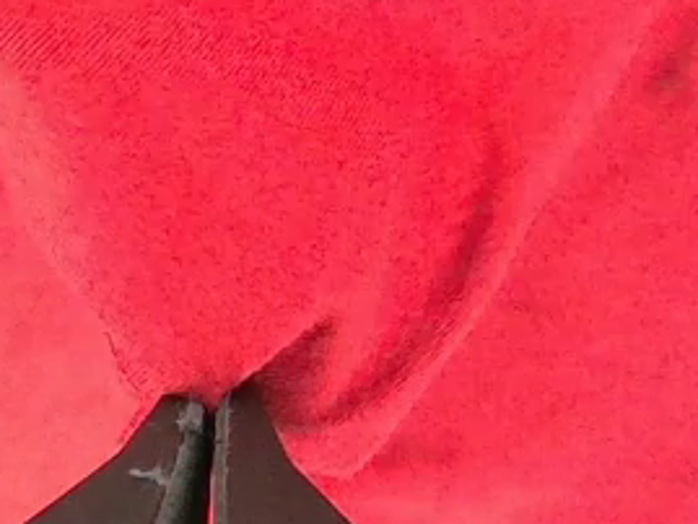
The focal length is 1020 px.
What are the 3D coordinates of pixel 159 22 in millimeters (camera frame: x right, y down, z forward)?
(-28, -36, 149)

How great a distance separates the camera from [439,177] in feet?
0.520

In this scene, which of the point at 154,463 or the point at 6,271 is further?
the point at 6,271

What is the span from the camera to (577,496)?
0.227 metres

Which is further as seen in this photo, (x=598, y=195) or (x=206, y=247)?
(x=598, y=195)

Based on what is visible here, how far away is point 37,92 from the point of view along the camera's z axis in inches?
5.71

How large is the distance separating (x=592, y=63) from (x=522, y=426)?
88 millimetres

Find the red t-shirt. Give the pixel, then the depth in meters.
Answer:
(206, 164), 0.147 meters

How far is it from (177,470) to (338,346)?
2.04 inches

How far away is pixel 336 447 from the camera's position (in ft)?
0.537

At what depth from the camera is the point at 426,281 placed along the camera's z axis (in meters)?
0.160

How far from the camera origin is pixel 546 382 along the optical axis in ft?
0.717

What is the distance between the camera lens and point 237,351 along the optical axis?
14.1 centimetres

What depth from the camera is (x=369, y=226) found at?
0.152 m

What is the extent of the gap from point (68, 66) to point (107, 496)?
0.074 metres

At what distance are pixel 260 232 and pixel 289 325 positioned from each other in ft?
0.046

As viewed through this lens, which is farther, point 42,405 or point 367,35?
point 42,405

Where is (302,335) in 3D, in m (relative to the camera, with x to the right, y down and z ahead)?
(-0.007, 0.011, 0.146)
